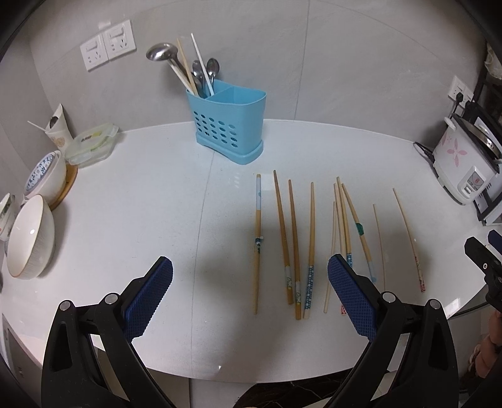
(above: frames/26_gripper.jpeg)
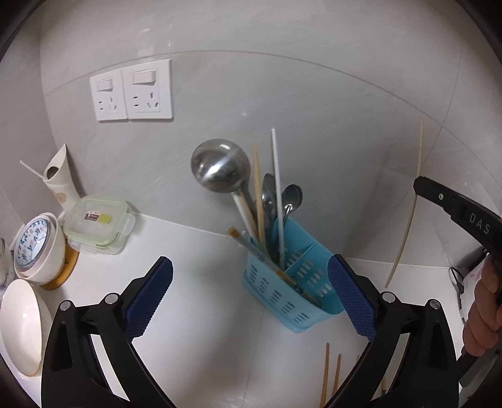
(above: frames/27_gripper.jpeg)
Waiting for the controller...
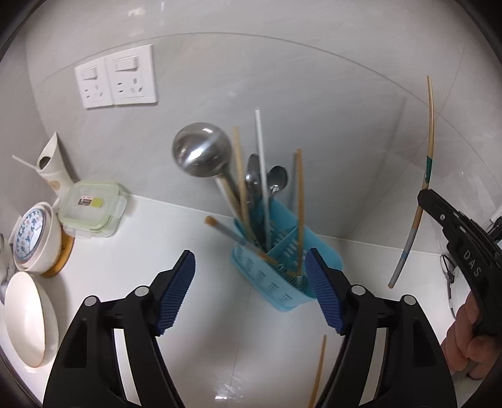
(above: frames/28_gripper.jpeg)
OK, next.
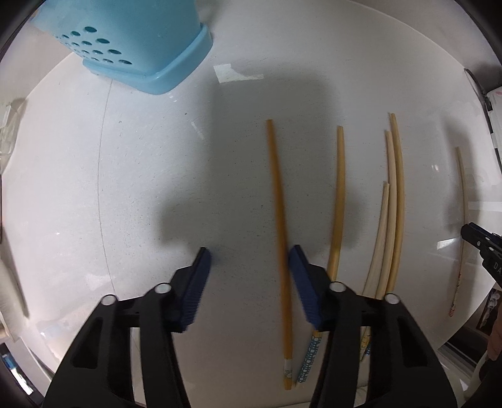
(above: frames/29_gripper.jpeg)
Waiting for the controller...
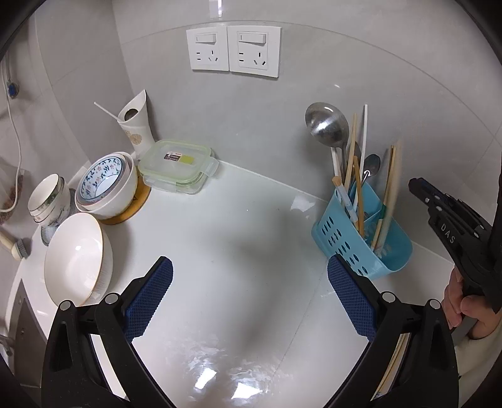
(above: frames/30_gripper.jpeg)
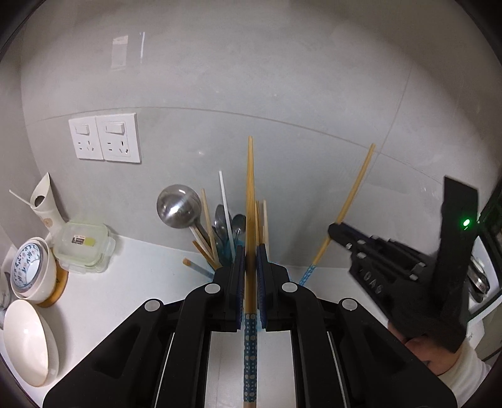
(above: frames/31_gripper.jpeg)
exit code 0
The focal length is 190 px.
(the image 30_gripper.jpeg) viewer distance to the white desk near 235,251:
35.4 centimetres.
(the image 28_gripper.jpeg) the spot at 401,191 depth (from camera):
26.1 centimetres.
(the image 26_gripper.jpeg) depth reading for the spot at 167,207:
32.5 centimetres.
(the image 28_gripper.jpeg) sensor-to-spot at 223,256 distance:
35.5 centimetres.
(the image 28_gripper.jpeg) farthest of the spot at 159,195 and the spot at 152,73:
The spot at 159,195.
